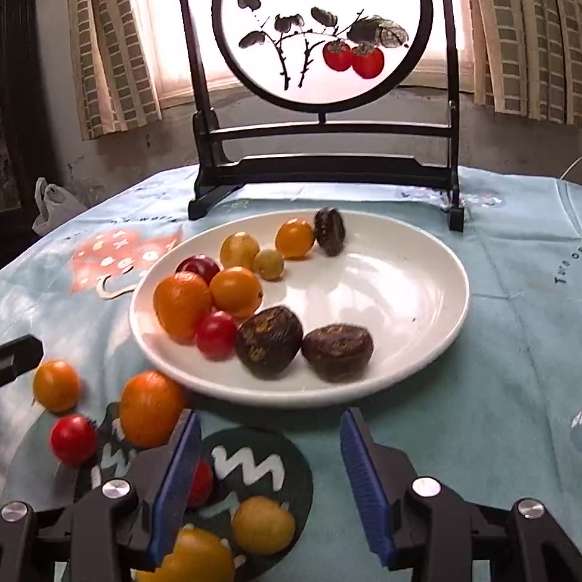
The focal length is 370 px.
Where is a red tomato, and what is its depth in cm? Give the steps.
Position in the image: (216, 333)
Edges: (210, 359), (220, 310)
Size in pixels = √((220 - 210)² + (359 - 310)²) = 50 px
True size ≈ 3.3 cm
Depth = focal length × true size / size in pixels = 370 × 3.3 / 50 = 24.4 cm
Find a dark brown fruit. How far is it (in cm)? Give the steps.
Position in the image: (269, 338)
Edges: (245, 365), (295, 315)
Size in pixels = √((295 - 245)² + (365 - 315)²) = 71 px
True size ≈ 4.2 cm
Depth = focal length × true size / size in pixels = 370 × 4.2 / 71 = 21.9 cm
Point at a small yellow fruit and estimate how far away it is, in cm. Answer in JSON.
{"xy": [263, 526], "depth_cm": 13.9}
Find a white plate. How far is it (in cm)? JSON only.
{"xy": [395, 282], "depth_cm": 29.5}
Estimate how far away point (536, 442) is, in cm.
16.1
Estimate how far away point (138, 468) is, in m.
0.087
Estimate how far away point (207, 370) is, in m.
0.236
